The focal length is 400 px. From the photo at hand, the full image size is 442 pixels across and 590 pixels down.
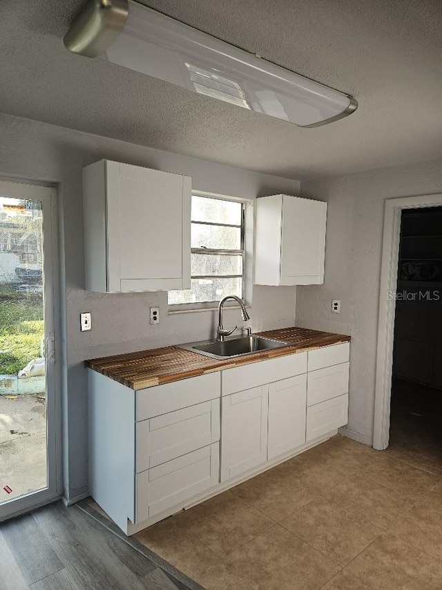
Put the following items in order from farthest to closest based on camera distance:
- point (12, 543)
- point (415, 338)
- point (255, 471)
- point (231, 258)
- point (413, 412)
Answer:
point (415, 338)
point (413, 412)
point (231, 258)
point (255, 471)
point (12, 543)

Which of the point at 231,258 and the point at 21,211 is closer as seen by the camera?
the point at 21,211

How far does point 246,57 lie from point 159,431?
186cm

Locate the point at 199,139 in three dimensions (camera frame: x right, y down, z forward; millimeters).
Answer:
(-138, -982, 2559)

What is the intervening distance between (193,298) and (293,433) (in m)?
1.30

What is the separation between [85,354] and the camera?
8.53ft

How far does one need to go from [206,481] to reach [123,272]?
4.59 feet

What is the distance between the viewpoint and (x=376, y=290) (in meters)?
3.36

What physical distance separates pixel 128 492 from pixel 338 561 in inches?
46.2

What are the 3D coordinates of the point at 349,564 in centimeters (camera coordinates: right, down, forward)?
(66, 139, 209)

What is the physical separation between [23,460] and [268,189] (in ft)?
9.15

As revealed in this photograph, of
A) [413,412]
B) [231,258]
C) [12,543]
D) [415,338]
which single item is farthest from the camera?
[415,338]

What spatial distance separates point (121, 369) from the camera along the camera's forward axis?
2387mm

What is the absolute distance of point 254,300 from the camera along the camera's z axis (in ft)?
11.8

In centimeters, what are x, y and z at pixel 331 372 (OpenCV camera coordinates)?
(92, 65, 338)

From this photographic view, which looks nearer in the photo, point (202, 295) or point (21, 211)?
point (21, 211)

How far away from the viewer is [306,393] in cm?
318

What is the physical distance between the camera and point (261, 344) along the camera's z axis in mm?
3400

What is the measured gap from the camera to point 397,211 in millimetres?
3230

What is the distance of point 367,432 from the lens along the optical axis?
3.47 meters

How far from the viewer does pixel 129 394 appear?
2199 mm

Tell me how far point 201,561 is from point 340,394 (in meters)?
1.87

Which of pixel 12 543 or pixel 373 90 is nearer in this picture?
pixel 373 90
